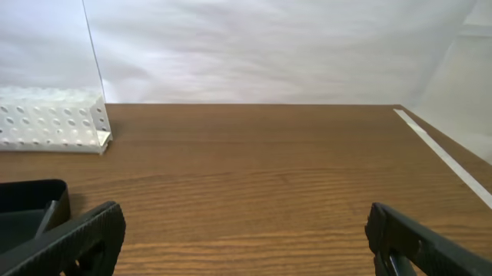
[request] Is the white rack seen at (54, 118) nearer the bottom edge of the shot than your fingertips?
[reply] No.
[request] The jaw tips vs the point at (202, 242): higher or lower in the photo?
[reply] In the photo, the jaw tips appear higher than the point at (202, 242).
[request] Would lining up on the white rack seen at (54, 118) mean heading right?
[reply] no
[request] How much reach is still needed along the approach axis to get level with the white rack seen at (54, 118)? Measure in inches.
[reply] 10.0 in along the approach axis.
